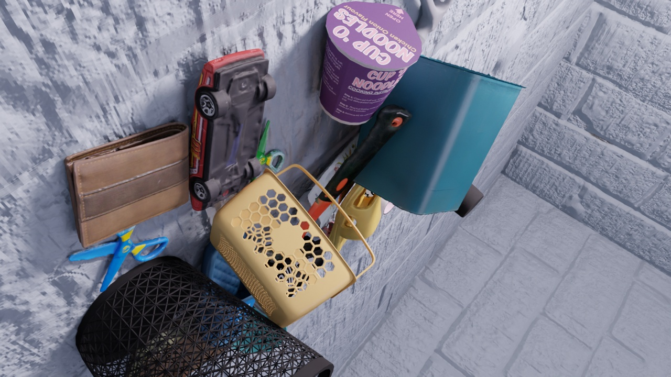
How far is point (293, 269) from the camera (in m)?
0.832
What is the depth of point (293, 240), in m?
0.574
